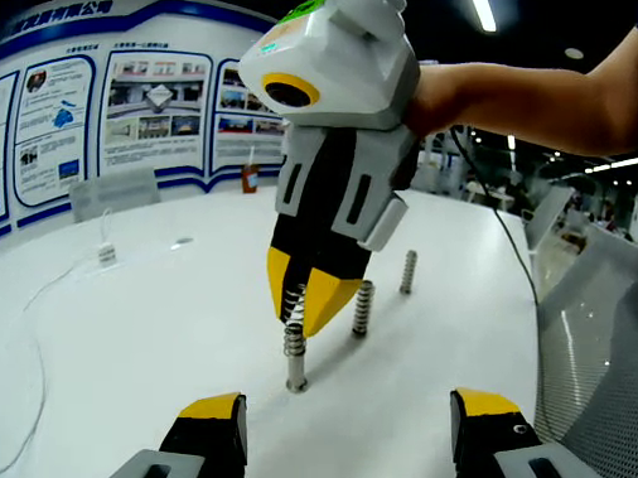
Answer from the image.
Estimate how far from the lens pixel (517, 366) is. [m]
0.192 metres
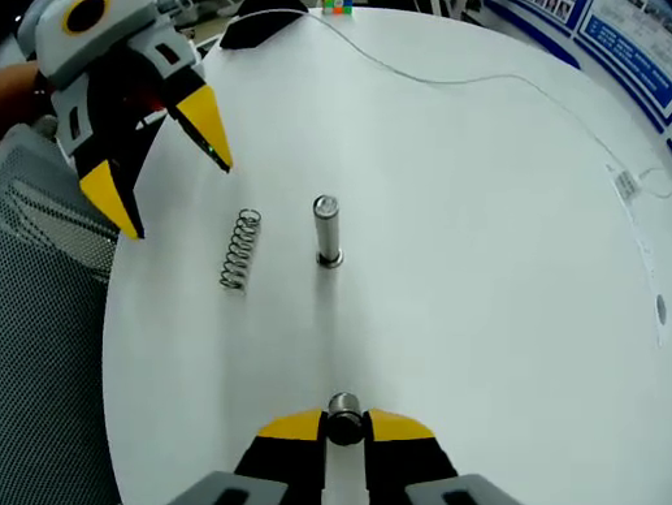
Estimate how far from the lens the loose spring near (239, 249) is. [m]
0.175 metres
